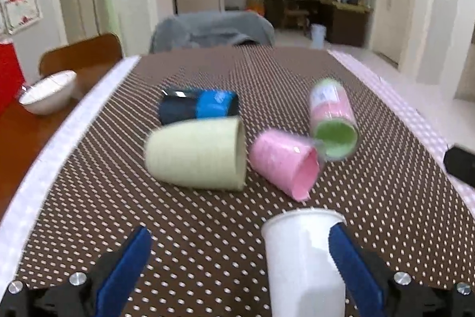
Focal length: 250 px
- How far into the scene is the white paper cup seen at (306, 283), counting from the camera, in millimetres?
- 146 millimetres
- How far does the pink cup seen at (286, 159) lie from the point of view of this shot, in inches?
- 9.6 inches
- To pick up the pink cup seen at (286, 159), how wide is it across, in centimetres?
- 5.9 centimetres
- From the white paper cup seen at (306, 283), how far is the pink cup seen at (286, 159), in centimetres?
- 12.9 centimetres
